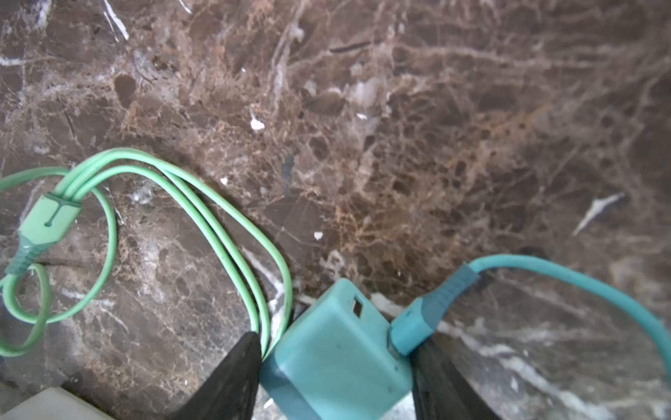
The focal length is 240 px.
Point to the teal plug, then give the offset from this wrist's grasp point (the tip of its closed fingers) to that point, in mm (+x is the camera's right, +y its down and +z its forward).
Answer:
(338, 349), offset (1, -9, -20)

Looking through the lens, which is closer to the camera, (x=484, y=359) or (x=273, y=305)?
(x=484, y=359)

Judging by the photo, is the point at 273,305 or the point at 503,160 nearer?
the point at 503,160

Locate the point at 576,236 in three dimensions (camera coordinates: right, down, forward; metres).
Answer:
(0.086, 0.009, 0.083)

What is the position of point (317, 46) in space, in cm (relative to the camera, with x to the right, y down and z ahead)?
(-0.7, -6.6, 10.1)

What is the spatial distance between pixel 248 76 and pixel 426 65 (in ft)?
0.260

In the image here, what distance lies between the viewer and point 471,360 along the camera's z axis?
0.095 meters

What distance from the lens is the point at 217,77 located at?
4.53 inches

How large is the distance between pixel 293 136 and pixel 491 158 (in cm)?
8.1

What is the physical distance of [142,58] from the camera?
126 millimetres

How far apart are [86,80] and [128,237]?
90 mm

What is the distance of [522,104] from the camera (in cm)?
8.4

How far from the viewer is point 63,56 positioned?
0.141 metres

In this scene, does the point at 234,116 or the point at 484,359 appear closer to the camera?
the point at 484,359

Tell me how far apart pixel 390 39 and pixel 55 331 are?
266mm

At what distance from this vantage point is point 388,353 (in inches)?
2.98

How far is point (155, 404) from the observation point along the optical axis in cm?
14.2

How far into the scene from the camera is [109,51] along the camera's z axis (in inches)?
5.18
